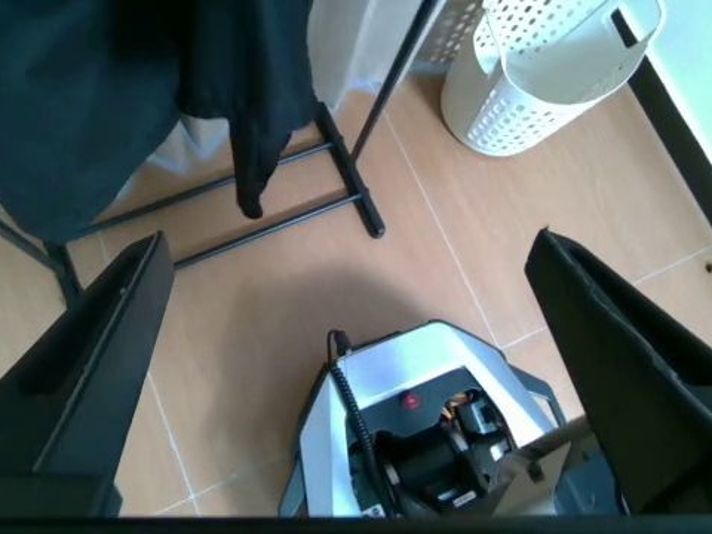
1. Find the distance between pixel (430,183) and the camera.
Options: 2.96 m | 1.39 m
1.39 m
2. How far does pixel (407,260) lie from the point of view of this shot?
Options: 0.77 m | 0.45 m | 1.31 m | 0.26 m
1.31 m
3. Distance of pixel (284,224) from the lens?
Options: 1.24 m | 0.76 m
1.24 m
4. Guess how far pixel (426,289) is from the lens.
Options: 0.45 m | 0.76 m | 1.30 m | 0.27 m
1.30 m
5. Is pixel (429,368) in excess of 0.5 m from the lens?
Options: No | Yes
Yes
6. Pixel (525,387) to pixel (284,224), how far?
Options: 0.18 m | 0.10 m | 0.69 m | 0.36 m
0.69 m
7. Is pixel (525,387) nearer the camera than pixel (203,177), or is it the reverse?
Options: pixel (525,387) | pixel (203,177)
pixel (525,387)
